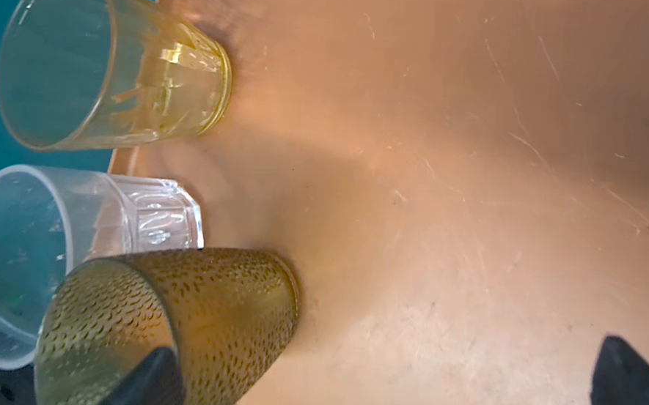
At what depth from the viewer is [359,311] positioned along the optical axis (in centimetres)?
26.8

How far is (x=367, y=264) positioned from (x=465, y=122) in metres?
0.084

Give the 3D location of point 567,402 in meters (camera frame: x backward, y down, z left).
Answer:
(-0.223, 0.078, -0.105)

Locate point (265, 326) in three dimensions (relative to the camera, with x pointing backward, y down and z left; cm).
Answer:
(-24.5, 4.9, 2.5)

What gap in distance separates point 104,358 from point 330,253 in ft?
0.354

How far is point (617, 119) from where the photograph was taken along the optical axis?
0.669 feet

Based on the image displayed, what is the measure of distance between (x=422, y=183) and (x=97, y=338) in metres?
0.154

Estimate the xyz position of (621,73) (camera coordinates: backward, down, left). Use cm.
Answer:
(-20.2, -5.2, -13.1)

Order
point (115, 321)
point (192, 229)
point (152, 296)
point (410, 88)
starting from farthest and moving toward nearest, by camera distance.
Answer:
point (192, 229)
point (410, 88)
point (115, 321)
point (152, 296)

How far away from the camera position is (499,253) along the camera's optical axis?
23.2 cm

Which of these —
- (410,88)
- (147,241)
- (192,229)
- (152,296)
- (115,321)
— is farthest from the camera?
(192,229)

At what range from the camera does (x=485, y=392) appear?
0.240 m

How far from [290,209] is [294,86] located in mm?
65

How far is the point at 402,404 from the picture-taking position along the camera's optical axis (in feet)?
0.852

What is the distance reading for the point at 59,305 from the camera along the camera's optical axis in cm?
22.7

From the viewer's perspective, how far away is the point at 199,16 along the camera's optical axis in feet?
1.023

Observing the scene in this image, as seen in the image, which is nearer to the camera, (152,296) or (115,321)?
(152,296)

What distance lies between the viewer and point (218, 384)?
214 millimetres

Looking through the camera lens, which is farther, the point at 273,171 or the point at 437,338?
the point at 273,171

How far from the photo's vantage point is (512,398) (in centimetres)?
23.4

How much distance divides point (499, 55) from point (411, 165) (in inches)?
2.65

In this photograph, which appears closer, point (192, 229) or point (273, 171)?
point (273, 171)

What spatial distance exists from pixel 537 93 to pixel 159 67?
183mm
